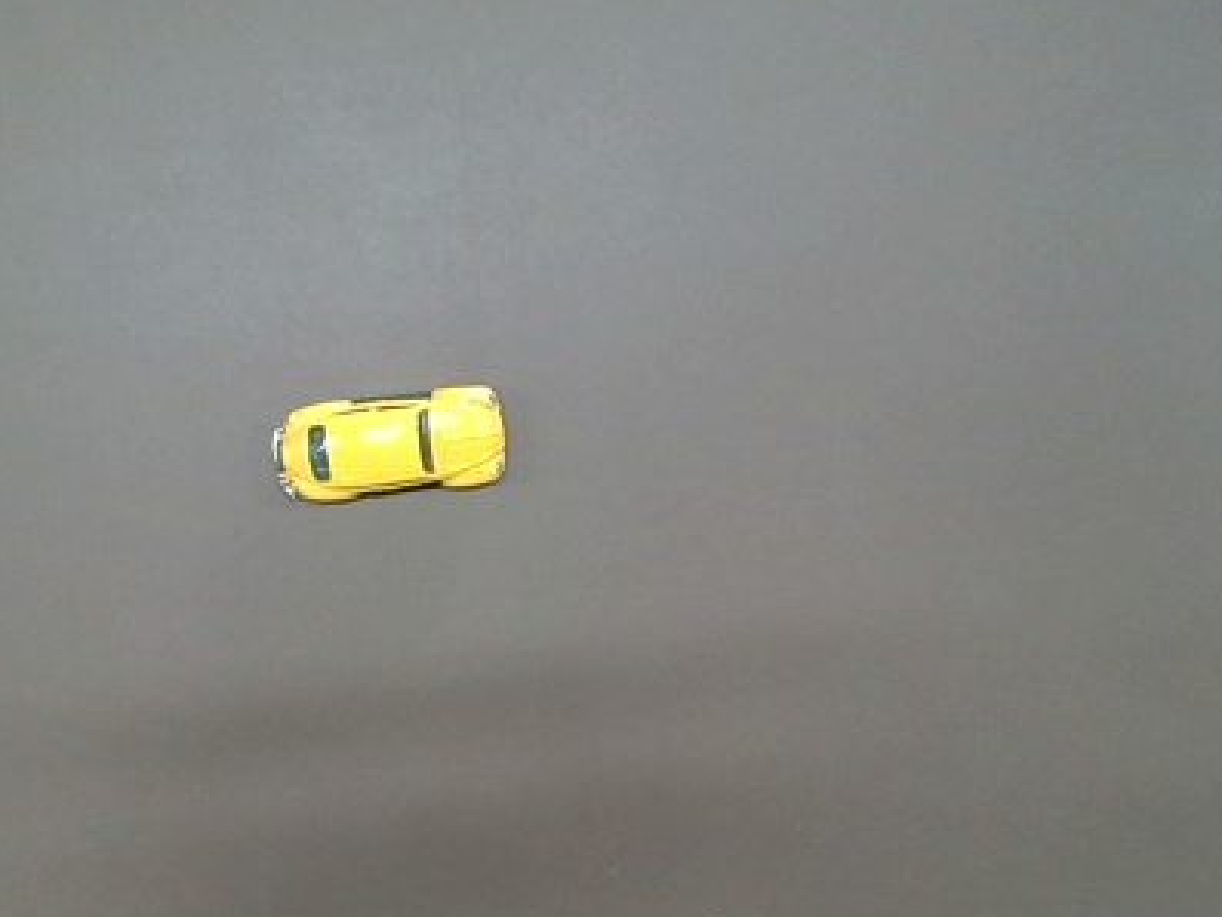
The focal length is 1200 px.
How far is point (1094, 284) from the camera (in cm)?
57.4
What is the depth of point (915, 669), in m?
0.601
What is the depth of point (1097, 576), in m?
0.595
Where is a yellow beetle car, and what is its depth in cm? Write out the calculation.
Position in the image: (420, 438)
Opposite edges: (272, 455), (502, 433)
Span in pixels = sqrt((502 - 272)**2 + (455 - 433)**2) = 231 px
Actual span ~ 10.9 cm
Depth = focal length * actual span / span in pixels = 1200 * 10.9 / 231 = 56.6 cm
